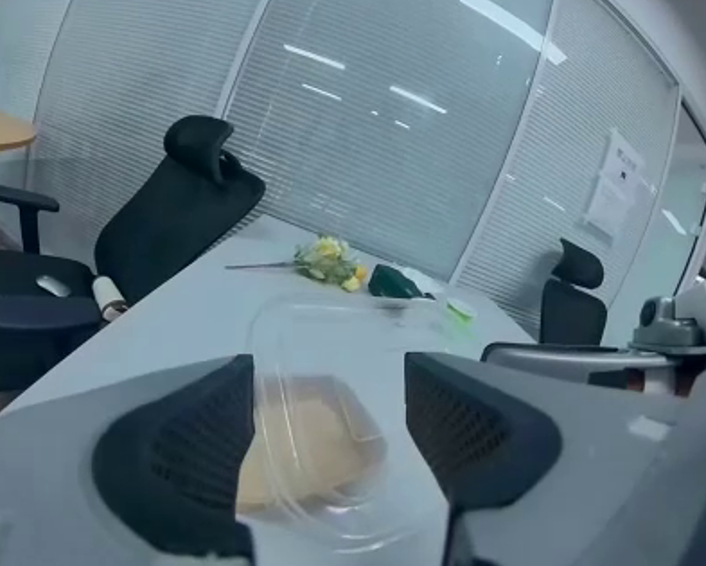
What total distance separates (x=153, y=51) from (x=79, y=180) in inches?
25.99

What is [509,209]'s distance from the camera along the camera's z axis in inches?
39.59

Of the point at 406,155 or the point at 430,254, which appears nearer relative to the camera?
the point at 406,155

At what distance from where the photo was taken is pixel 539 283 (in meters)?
1.161

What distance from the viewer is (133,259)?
2.060ft

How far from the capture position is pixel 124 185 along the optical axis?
828 millimetres

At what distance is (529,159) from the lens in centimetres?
93.0

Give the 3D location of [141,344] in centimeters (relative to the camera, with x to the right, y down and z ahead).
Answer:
(-23.2, 7.8, 25.5)

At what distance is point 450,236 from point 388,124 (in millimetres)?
482

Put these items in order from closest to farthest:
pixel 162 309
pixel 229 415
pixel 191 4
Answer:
pixel 229 415, pixel 162 309, pixel 191 4

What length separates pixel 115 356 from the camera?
0.733 ft

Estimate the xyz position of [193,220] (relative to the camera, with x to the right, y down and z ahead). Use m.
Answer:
(-0.417, -0.153, 0.622)

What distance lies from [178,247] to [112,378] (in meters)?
0.497

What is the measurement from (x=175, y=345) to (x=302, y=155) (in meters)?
0.780

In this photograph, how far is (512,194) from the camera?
98.3 cm

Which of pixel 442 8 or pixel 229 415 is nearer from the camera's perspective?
pixel 229 415

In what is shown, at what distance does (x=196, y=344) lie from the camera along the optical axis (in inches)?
11.89
